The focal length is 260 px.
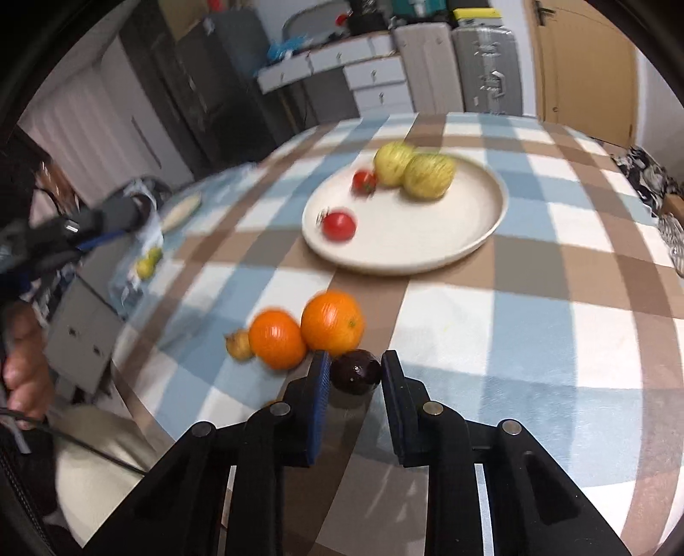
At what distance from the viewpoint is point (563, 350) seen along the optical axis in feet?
0.448

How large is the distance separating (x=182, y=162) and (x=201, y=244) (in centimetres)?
304.9

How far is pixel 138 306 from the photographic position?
33.9 cm

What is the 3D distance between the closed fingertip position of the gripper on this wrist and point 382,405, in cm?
4.7

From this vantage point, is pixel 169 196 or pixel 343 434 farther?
pixel 169 196

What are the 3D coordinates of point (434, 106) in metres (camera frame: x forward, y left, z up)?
(1.310, -0.517, 1.220)

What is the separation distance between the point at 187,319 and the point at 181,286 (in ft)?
0.262

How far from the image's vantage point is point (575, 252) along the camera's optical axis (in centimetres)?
17.6

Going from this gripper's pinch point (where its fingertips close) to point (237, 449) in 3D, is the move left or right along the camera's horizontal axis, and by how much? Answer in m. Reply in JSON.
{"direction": "left", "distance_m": 0.035}

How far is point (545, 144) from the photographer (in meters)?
0.300

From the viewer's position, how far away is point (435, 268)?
0.211 metres

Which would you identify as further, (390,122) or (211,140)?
(211,140)

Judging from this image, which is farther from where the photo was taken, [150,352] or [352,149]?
[352,149]

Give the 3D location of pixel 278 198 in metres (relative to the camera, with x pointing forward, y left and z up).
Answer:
(0.381, 0.119, 0.153)

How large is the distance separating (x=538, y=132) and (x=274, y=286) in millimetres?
529

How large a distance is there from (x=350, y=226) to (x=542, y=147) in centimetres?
36.4

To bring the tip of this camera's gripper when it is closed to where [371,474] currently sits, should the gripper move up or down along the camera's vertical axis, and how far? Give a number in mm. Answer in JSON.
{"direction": "down", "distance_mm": 71}

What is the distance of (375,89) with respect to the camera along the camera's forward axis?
135.0 centimetres

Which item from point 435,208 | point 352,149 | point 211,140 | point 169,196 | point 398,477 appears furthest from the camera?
point 211,140

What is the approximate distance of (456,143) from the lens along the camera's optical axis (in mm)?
351

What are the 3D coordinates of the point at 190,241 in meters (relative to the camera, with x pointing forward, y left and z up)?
(0.403, 0.299, 0.099)

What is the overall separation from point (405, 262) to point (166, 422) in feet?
0.886

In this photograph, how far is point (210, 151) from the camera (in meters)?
2.087

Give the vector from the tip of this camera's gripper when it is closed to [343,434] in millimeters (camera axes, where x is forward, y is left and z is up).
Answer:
(23, 8, -52)

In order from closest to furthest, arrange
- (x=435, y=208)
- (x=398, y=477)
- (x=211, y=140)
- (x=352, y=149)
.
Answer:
(x=398, y=477) < (x=435, y=208) < (x=352, y=149) < (x=211, y=140)

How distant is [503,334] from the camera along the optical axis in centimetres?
16.0

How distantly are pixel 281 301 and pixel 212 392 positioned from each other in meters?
0.108
